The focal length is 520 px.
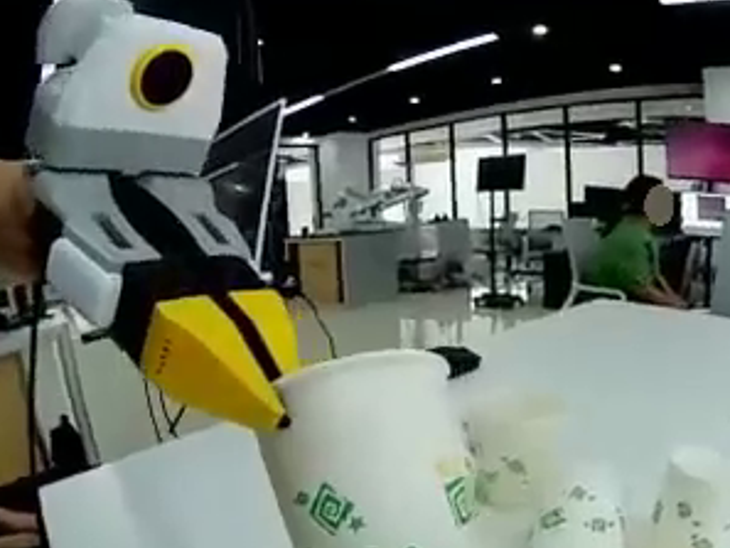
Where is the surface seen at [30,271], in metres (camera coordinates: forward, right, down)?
(0.217, -0.164, -0.008)

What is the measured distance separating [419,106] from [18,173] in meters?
6.01

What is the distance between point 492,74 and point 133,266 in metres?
6.11

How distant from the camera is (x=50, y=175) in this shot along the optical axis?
17.0 centimetres

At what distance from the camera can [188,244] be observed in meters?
0.19

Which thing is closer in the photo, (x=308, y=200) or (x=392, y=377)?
(x=392, y=377)

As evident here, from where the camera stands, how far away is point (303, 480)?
0.14m

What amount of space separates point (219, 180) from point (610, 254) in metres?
2.06

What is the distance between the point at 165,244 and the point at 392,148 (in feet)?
19.51

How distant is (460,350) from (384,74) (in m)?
5.16

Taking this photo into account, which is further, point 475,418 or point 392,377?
point 475,418

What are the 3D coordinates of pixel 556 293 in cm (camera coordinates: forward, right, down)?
(416.3, 160.9, 13.8)

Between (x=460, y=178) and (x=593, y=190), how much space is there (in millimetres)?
1638

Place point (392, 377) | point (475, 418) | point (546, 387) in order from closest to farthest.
point (392, 377) → point (475, 418) → point (546, 387)

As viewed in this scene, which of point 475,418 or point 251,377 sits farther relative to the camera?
point 475,418

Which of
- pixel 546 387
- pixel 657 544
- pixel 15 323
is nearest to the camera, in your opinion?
pixel 657 544

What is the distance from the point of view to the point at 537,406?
370 mm

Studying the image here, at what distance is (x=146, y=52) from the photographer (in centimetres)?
17.3

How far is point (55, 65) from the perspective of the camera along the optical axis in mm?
178

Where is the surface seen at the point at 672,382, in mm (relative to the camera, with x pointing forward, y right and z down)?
(605, 417, 136)

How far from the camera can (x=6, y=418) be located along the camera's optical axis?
4.924 ft

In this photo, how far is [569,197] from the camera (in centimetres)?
540.6

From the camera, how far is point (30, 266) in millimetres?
215
